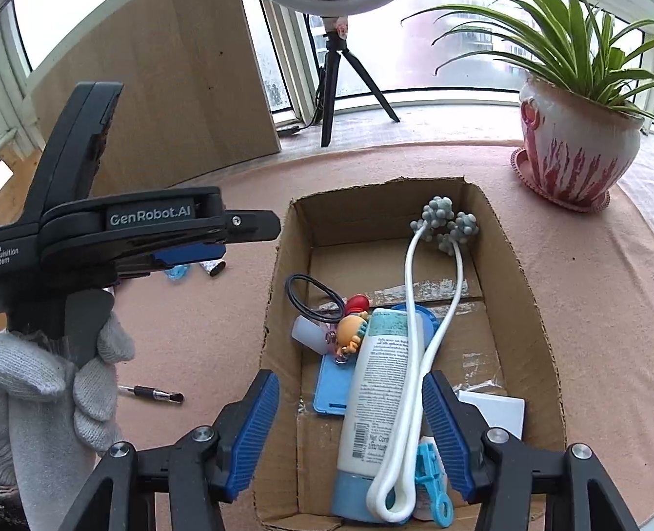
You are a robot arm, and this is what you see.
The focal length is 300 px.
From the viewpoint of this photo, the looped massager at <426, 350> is 0.178 metres away.
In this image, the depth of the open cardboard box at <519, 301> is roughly 0.170 metres.
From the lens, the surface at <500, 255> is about 0.198 metres away.
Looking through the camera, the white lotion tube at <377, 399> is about 0.164 metres away.
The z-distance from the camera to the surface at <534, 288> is 0.225 metres.
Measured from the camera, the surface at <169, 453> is 0.062 metres away.
